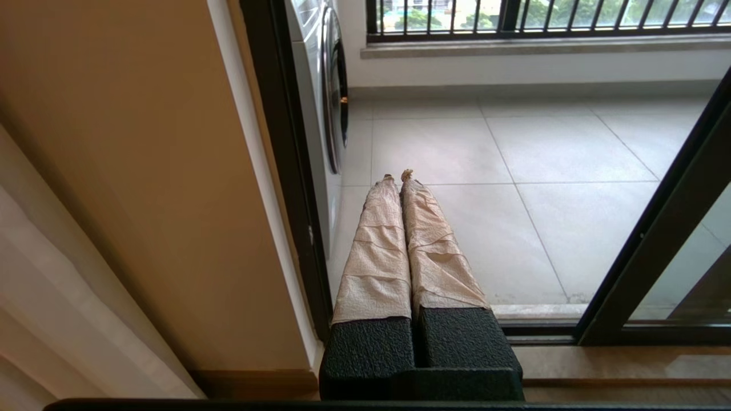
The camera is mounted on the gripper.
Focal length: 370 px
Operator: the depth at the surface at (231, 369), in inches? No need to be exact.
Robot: 42 in
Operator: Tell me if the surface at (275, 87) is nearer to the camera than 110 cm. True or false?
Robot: true
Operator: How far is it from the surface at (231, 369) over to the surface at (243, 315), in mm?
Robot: 309 mm
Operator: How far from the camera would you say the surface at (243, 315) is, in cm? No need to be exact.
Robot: 87 cm
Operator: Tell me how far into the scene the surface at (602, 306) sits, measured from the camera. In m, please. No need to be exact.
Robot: 0.92 m
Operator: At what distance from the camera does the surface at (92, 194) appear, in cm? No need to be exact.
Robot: 66 cm
